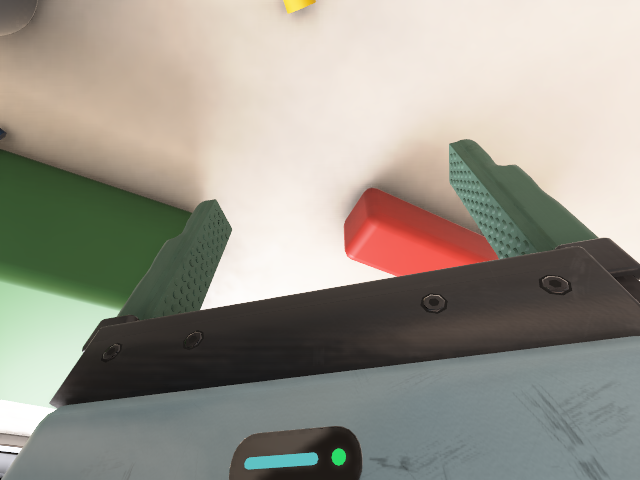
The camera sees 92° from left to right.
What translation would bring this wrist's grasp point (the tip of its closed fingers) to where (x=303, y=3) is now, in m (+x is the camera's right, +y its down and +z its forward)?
(-0.013, -0.093, 0.002)

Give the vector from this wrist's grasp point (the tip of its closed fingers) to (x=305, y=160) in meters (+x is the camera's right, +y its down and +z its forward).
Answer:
(-0.015, -0.033, 0.073)

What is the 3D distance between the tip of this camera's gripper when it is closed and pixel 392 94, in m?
0.089

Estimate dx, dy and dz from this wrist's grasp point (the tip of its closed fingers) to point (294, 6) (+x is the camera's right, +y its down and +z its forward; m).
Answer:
(-0.017, -0.092, 0.004)

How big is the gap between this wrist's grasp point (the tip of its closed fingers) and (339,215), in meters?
0.104

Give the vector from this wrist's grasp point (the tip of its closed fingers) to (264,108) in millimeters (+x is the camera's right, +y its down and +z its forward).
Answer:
(-41, -61, 51)

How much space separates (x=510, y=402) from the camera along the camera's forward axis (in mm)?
42

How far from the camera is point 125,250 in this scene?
0.665ft

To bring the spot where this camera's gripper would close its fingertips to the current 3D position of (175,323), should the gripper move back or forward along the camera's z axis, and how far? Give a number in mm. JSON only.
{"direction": "back", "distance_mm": 78}

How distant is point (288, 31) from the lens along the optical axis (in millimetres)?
174

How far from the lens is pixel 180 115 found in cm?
20.6

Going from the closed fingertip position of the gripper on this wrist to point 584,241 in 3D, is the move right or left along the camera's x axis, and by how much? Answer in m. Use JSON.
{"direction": "right", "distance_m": 0.058}

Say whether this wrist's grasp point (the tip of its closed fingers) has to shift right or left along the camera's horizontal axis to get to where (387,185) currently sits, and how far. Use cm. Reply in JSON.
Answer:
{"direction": "right", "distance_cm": 4.6}

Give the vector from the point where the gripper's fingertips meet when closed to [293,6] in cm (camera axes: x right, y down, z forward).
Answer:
(-1.8, -9.2, 0.4)

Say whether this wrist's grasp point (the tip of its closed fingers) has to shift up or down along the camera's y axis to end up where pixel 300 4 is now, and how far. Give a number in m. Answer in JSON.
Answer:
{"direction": "up", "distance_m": 0.092}

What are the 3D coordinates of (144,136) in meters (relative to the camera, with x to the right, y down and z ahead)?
(-0.122, -0.072, 0.216)

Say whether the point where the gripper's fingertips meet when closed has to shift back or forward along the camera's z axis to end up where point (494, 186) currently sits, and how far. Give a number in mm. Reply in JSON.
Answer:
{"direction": "back", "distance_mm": 48}
